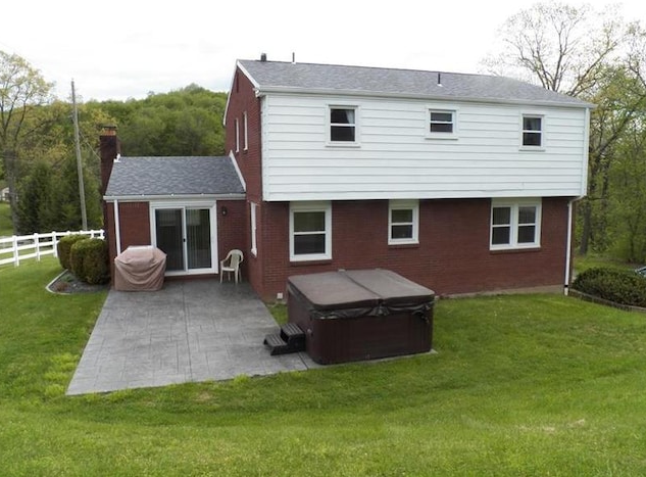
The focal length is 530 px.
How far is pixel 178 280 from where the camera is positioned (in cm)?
1547

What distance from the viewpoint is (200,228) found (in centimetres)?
1564

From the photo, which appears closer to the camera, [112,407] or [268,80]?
[112,407]

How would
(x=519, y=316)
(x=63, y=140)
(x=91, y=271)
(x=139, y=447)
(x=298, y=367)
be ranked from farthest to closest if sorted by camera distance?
(x=63, y=140)
(x=91, y=271)
(x=519, y=316)
(x=298, y=367)
(x=139, y=447)

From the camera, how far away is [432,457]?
477 centimetres

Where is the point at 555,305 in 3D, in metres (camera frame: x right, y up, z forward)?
(6.04, -1.75, 13.71)

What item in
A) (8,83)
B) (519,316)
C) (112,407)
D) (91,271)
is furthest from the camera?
(8,83)

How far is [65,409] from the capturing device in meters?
7.08

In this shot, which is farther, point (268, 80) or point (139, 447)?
point (268, 80)

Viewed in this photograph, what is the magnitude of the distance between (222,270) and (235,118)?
5277 millimetres

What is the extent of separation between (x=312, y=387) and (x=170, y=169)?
36.2 feet

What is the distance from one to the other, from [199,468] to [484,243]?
11950 mm

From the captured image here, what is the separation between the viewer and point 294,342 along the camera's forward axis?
954 cm

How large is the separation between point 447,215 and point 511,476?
10.6 metres

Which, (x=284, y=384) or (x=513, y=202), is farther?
(x=513, y=202)

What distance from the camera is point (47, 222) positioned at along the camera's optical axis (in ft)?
119

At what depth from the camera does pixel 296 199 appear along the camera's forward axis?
12592 mm

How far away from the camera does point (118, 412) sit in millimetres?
7000

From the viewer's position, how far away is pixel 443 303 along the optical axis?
13.8 meters

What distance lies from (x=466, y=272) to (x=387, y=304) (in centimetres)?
656

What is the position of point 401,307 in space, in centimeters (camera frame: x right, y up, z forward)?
(136, -120, 913)

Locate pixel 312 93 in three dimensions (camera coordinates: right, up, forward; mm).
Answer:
(-238, 3383, 12317)

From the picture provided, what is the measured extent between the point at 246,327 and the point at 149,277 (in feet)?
14.7
